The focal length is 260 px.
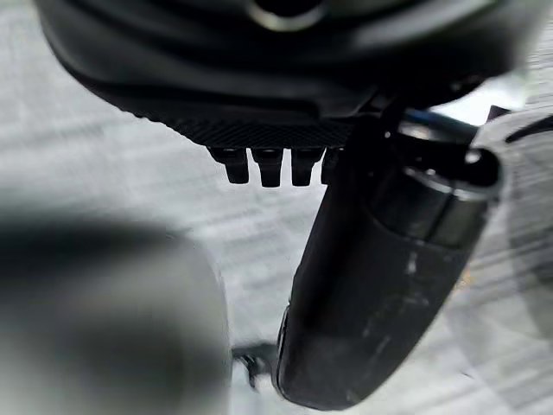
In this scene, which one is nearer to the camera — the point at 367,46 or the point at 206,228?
the point at 367,46

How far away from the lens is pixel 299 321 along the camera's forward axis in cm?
6.6

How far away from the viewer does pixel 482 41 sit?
1.77 inches

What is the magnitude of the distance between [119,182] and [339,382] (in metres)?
0.68

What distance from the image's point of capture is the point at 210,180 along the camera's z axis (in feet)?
2.08

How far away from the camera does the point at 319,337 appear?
0.06 meters

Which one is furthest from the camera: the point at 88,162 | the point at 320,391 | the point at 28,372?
the point at 88,162

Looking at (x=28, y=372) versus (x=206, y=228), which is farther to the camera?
(x=206, y=228)

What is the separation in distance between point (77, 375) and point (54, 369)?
0.01 metres

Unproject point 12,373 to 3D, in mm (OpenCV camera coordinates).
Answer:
(-168, 93, 155)

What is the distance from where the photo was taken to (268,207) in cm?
64.5

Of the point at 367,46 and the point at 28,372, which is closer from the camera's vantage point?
the point at 367,46

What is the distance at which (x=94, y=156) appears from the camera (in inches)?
23.90

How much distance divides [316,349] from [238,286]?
0.58 m

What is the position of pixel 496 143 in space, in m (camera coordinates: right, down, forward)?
(0.571, -0.208, 0.738)

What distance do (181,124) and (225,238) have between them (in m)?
0.58

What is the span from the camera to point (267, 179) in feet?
0.54

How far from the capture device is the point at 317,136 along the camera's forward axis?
7.0 centimetres

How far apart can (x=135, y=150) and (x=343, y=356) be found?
2.285 ft

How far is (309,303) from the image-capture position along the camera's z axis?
0.201 feet

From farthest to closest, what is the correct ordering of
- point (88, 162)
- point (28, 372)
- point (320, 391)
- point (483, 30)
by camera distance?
point (88, 162)
point (28, 372)
point (320, 391)
point (483, 30)

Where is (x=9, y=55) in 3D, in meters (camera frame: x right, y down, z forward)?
(-0.671, -0.387, 0.611)

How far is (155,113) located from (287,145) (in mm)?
35
